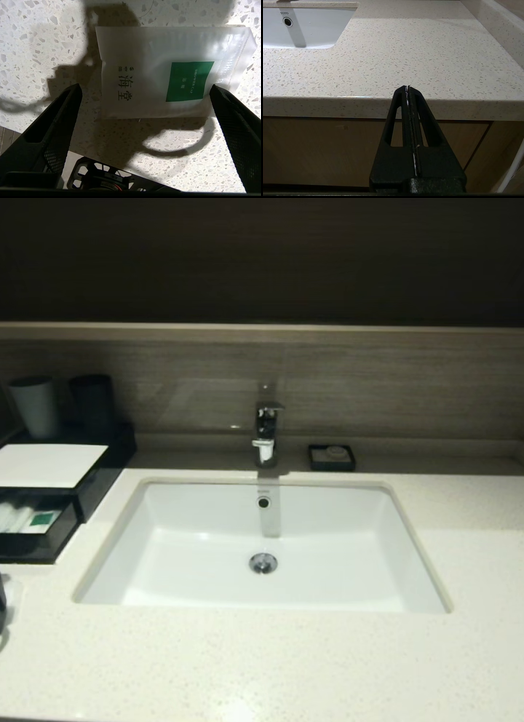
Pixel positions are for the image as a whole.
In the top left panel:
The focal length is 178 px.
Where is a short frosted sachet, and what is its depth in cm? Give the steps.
Position in the image: (148, 70)
Edge pixels: (101, 72), (242, 72)
Size in pixels = 242 − 101 = 141 px
Physical size ≈ 9.6 cm
Distance = focal length × physical size / size in pixels = 178 × 9.6 / 141 = 12.1 cm
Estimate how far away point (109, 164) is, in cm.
17.5
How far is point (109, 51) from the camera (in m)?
0.115
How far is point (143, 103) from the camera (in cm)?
13.2
